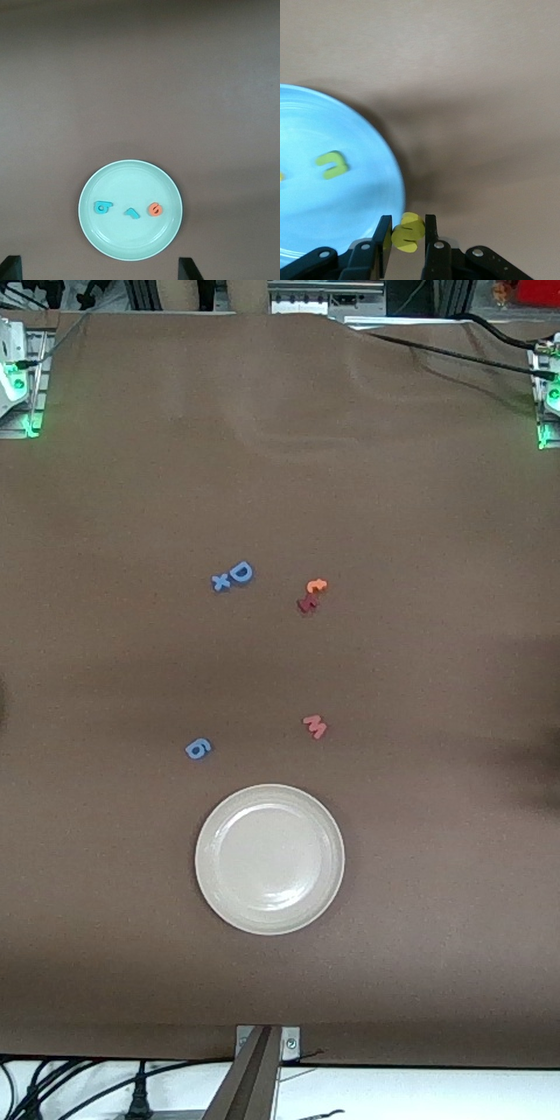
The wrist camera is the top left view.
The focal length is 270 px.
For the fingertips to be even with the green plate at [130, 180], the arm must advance 36.4 centimetres.
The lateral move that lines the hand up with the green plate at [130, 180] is 3.5 centimetres to the right.
